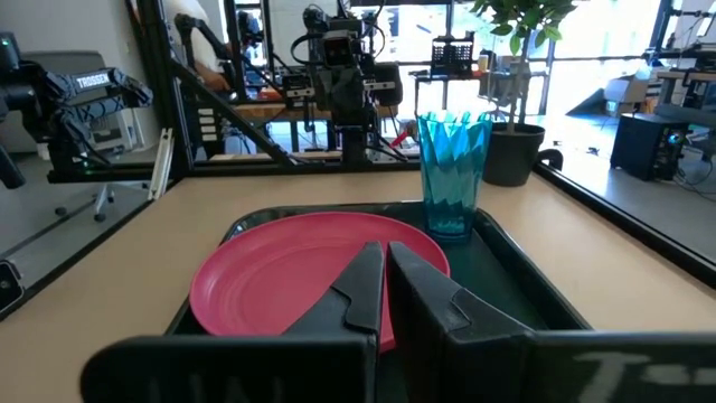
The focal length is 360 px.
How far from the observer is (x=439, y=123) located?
16.92 inches

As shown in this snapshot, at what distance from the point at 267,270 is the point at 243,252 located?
0.036 m

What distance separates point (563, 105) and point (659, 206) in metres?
2.689

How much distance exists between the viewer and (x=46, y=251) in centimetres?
250.4

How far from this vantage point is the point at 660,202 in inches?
121.39

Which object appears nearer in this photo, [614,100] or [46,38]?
[46,38]

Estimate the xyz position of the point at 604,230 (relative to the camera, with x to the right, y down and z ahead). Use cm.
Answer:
(35.3, 3.9, 51.0)

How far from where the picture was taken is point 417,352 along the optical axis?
7.3 cm

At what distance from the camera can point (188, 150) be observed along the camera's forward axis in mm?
777

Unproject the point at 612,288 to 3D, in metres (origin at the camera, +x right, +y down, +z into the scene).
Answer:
(0.274, 0.092, 0.383)

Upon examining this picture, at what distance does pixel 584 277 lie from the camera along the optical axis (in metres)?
0.404

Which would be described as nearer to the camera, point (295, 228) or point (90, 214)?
point (295, 228)

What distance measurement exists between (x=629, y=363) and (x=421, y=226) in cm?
49.1

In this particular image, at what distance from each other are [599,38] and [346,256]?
592.0 cm

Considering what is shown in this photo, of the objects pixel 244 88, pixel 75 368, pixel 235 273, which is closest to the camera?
pixel 75 368

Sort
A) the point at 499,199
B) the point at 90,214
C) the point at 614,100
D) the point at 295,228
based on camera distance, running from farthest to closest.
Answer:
1. the point at 614,100
2. the point at 90,214
3. the point at 499,199
4. the point at 295,228

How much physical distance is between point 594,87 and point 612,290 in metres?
5.878

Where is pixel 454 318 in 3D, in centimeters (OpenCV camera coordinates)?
(1.7, 2.0, 6.2)

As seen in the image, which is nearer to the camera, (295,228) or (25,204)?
(295,228)

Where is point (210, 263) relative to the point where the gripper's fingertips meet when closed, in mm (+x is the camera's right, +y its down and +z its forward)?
(-163, 45, 269)

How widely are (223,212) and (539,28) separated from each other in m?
0.611

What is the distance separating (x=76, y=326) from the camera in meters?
0.351

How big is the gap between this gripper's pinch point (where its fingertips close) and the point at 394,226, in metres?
0.333

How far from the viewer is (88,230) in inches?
110.57

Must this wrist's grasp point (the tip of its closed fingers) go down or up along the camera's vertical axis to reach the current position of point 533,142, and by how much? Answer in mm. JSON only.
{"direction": "up", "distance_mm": 126}

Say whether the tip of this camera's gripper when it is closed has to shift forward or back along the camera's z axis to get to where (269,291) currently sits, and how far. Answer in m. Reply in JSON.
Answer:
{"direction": "forward", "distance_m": 0.270}

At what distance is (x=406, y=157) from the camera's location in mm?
831
